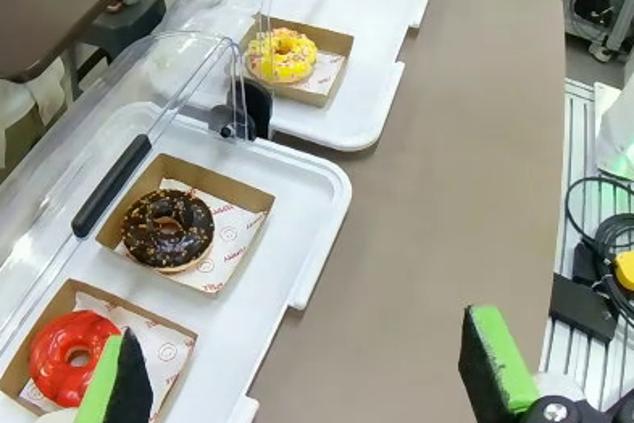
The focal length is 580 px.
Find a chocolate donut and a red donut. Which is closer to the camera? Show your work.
Chocolate donut: pixel (166, 226), depth: about 58.1 cm
Red donut: pixel (81, 331), depth: about 49.5 cm
Comparison: 49.5 < 58.1
Answer: red donut
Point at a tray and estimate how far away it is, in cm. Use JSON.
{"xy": [2, 7], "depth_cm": 52.4}
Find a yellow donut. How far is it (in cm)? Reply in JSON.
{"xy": [281, 55], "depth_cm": 75.4}
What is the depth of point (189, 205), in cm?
59.6
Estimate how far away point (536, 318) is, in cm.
54.4
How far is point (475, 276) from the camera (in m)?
0.579
